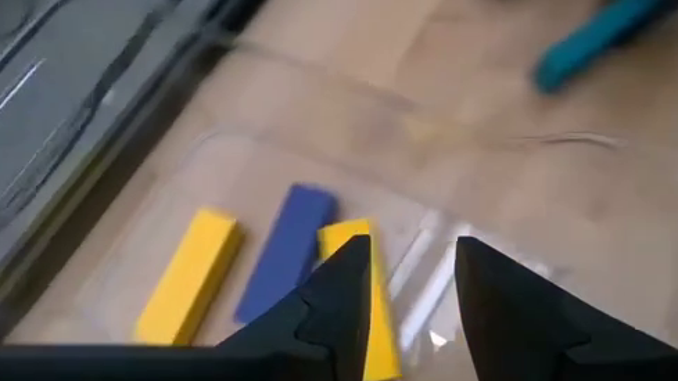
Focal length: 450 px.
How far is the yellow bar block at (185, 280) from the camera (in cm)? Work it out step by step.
Actual size ≈ 2.8 cm
Opposite edges: (166, 270), (214, 295)
Apparent size = √((214 - 166)² + (295 - 270)²) = 54 px
Distance from the camera = focal length × actual size / apparent size = 450 × 2.8 / 54 = 23.3 cm
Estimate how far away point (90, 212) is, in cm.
26.7
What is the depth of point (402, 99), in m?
0.265
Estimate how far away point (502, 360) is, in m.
0.080
